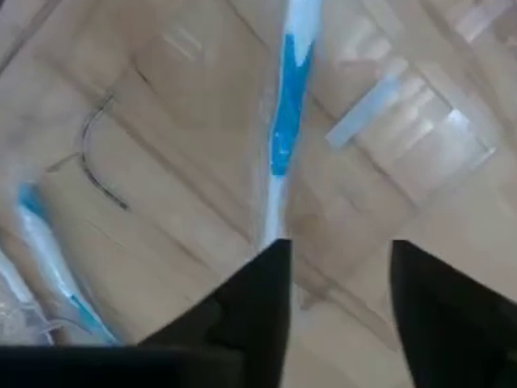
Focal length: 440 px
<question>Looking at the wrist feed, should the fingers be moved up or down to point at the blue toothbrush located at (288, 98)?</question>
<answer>Up, in the camera frame.</answer>
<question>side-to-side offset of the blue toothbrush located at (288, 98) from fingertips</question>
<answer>It's 1.5 centimeters to the left.</answer>
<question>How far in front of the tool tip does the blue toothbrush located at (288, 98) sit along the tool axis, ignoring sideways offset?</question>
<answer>Roughly 9.8 centimeters ahead of the tips.</answer>
